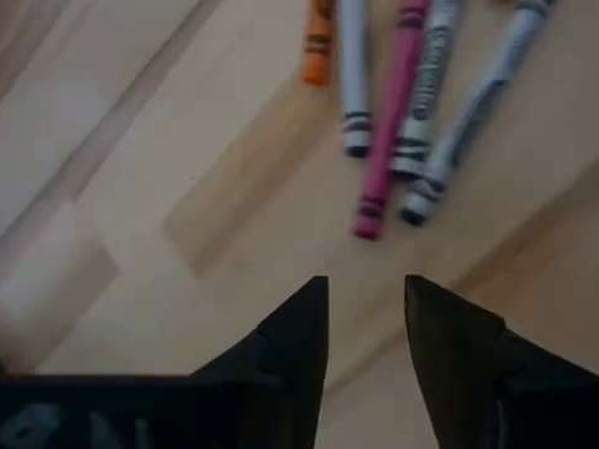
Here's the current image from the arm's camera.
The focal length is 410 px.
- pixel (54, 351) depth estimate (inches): 7.7
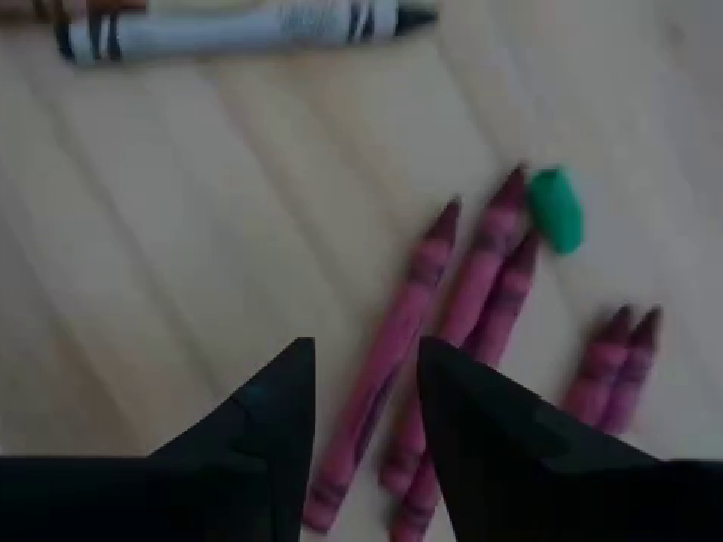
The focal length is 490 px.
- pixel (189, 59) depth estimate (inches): 4.7
